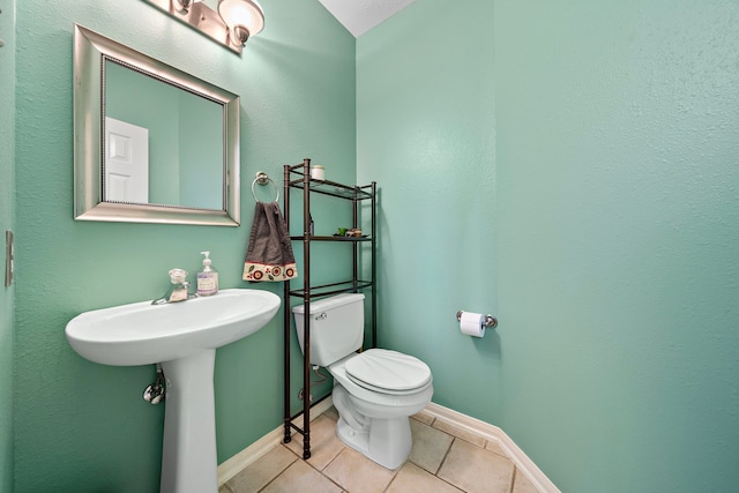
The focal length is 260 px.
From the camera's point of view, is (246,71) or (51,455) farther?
(246,71)

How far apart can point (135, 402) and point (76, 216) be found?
65cm

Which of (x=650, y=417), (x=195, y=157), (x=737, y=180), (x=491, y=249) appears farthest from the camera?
(x=491, y=249)

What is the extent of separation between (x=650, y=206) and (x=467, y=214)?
73 centimetres

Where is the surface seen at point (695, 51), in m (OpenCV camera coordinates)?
(0.83, -0.49, 0.65)

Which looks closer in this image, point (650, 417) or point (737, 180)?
point (737, 180)

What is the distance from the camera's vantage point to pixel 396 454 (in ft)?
3.90

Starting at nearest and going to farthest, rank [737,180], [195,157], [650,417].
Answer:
[737,180]
[650,417]
[195,157]

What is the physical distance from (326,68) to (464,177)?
111 cm

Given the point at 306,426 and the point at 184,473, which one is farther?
the point at 306,426

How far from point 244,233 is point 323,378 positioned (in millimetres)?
907

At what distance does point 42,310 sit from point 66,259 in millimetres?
148

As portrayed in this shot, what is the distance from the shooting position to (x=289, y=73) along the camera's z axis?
4.61ft

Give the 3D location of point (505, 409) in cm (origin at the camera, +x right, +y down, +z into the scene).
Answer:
(68, 82, 130)

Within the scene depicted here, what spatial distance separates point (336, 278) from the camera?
169 cm

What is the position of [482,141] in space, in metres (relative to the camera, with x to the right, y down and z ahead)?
(0.59, -0.55, 1.36)

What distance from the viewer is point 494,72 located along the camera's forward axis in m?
1.30

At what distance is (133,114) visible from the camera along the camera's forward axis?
2.95ft

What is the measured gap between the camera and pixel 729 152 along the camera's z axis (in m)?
0.60

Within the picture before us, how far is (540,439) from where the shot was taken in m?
1.08

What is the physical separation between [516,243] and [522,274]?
0.47ft

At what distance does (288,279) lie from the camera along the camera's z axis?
1.28 m

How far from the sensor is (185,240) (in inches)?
39.5
